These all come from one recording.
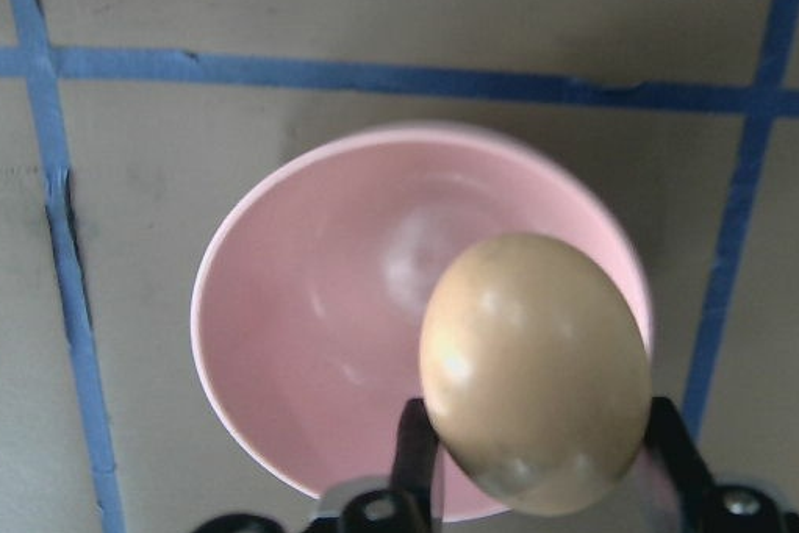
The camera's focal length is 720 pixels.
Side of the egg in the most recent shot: right.
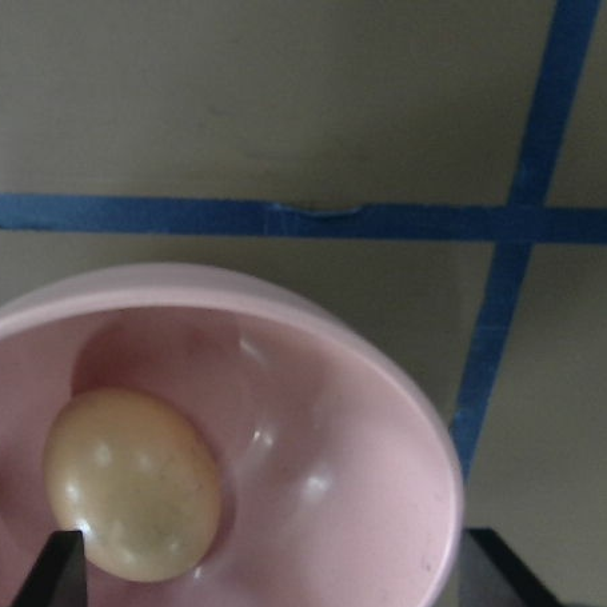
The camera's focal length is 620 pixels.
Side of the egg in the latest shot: left.
